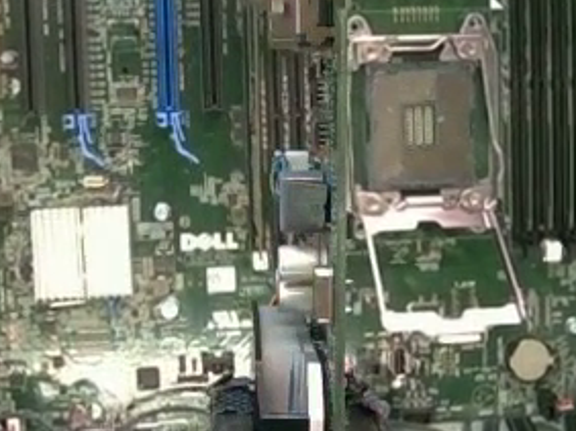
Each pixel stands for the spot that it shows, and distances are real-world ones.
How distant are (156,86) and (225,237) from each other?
76 millimetres

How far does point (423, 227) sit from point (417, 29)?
0.301 ft

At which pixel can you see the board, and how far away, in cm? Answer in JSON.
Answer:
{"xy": [115, 258], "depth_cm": 36.3}

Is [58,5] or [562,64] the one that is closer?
[58,5]

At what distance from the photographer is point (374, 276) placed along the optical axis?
0.345m

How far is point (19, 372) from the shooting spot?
37.1cm

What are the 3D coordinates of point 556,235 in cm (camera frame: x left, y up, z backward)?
(-12.4, -0.9, -37.9)

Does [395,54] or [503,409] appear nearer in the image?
[395,54]

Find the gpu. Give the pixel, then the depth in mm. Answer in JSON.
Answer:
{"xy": [295, 370], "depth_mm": 144}

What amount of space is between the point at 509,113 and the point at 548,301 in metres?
0.092

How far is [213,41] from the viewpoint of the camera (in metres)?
0.360

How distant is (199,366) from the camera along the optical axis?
38.0 cm

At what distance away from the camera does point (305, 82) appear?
36.7cm

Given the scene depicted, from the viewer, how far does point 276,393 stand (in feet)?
0.459

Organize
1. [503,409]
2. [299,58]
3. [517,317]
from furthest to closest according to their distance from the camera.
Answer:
1. [503,409]
2. [299,58]
3. [517,317]

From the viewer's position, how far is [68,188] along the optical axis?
36.3 cm

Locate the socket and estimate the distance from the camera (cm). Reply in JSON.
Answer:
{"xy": [421, 127], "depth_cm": 37.5}

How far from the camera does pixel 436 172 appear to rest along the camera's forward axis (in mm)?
378

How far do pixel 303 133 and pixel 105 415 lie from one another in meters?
0.160

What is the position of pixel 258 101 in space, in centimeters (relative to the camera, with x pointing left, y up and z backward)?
(1.4, 5.2, -36.5)
